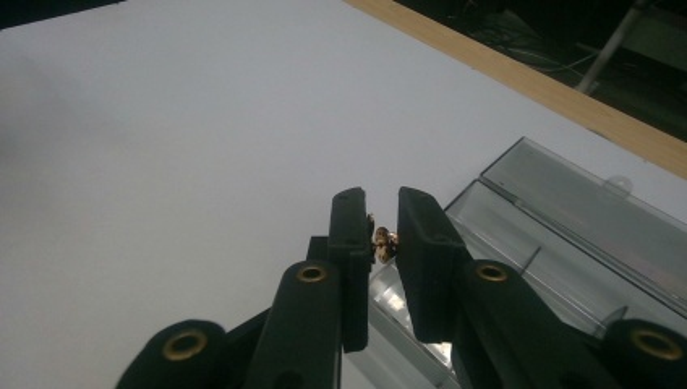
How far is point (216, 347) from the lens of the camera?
0.054 meters

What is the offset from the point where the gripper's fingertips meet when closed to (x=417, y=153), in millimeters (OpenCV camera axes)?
(60, -44, 213)

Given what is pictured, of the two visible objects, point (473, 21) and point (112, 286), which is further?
point (473, 21)

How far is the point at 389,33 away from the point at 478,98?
154 mm

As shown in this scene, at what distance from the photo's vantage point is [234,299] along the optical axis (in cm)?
23.2

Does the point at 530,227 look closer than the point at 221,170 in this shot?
Yes

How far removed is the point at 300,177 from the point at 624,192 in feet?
0.914

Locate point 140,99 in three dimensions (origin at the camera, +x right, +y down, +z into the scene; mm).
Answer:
(-204, -95, 352)

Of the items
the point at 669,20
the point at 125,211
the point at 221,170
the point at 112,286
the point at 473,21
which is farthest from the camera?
the point at 473,21

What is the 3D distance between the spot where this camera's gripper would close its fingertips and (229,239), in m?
0.176

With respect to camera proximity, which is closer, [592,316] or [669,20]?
[592,316]

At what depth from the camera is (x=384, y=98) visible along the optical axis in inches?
14.64

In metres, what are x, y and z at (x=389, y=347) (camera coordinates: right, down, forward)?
(0.029, 0.095, 0.218)

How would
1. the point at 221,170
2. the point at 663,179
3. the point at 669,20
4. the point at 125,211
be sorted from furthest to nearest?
the point at 669,20, the point at 663,179, the point at 221,170, the point at 125,211

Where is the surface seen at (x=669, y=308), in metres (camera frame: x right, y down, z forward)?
(0.187, 0.065, 0.200)

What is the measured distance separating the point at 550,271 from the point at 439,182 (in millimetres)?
107

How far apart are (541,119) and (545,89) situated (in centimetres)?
7.1

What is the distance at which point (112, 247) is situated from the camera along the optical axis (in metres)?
0.250

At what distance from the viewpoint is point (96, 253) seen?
0.246 metres

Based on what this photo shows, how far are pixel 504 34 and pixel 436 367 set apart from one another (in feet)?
7.104

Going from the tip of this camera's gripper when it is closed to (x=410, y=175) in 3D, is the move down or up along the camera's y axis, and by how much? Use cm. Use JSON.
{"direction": "up", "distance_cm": 2.2}

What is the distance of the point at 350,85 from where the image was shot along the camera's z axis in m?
0.384

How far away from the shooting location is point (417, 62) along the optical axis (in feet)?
1.367

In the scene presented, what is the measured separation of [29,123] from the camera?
32.1 cm

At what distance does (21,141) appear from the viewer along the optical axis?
307 millimetres

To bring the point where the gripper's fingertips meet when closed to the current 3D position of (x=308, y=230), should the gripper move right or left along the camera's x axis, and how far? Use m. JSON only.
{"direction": "left", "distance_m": 0.035}

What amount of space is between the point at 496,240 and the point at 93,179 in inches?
12.77
